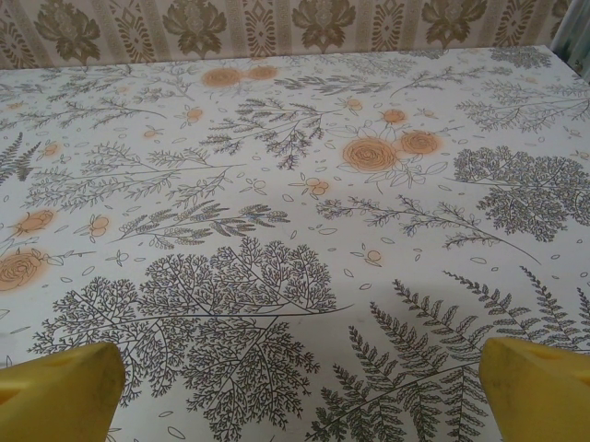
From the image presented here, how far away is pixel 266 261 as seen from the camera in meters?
0.210

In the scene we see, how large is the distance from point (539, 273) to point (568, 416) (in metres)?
0.158

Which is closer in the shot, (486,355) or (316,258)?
(486,355)

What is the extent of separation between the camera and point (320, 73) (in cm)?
35.6

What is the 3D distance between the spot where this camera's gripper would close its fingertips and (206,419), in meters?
0.090

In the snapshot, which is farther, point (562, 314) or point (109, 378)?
point (562, 314)

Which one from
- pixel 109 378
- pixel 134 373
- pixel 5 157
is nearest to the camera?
pixel 109 378

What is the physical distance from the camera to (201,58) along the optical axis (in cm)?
42.2

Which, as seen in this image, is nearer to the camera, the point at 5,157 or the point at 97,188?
the point at 97,188

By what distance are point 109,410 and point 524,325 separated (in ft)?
0.604

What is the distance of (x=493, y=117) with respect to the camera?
0.977ft

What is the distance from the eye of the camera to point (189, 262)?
0.211 metres

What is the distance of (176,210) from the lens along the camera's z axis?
9.41 inches

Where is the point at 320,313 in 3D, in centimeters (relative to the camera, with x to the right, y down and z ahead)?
(1.2, 4.8, 18.7)

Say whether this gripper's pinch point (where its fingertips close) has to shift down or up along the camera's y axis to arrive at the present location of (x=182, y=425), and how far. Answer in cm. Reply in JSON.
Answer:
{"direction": "down", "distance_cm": 5.3}

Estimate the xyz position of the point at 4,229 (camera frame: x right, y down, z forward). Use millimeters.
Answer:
(-192, 6, 233)

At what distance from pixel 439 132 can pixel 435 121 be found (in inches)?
0.63

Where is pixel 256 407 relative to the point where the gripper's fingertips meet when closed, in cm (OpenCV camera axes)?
(-1.9, 4.7, 6.5)

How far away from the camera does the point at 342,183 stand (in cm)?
25.1

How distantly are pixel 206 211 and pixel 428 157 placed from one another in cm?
16.5

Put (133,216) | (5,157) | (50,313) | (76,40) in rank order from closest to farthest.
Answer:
(50,313), (133,216), (5,157), (76,40)

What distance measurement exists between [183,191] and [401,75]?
0.237 m

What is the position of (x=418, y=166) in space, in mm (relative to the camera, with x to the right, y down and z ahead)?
(87, -39, 260)

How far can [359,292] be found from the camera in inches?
7.65

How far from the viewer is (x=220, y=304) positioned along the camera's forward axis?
0.192 m

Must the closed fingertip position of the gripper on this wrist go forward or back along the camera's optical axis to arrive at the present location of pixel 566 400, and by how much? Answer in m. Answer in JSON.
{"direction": "back", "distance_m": 0.028}

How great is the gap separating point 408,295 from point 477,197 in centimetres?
9.3
